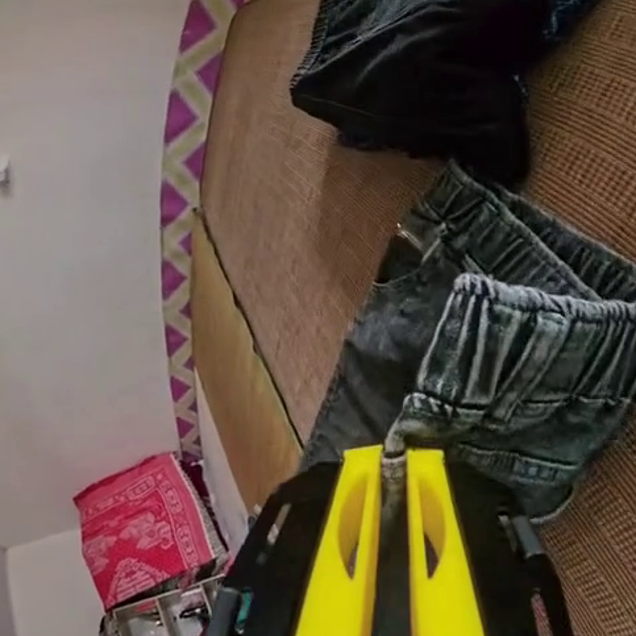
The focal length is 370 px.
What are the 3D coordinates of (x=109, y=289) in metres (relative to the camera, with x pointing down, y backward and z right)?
(-0.218, -1.907, -1.095)

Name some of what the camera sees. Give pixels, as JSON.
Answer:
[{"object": "elastic waistband", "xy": [551, 315]}]

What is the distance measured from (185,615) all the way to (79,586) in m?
1.033

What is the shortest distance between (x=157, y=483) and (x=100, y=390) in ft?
3.059

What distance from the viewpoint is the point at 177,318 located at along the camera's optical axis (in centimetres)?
217.2

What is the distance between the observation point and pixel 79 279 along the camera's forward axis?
1802 mm

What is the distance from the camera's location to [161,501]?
2.558m

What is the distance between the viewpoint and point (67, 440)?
90.44 inches

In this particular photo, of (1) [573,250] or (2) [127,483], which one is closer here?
(1) [573,250]

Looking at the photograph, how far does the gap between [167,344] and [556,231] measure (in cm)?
226.8

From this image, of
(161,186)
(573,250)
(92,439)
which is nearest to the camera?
(573,250)

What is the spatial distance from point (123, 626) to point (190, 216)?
116.63 inches

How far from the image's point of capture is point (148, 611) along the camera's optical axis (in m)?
2.271

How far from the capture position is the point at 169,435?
8.861 feet

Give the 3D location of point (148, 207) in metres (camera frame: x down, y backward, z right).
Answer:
(-0.565, -1.758, -0.810)

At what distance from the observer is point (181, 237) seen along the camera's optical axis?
1910 mm

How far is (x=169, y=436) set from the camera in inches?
106.67
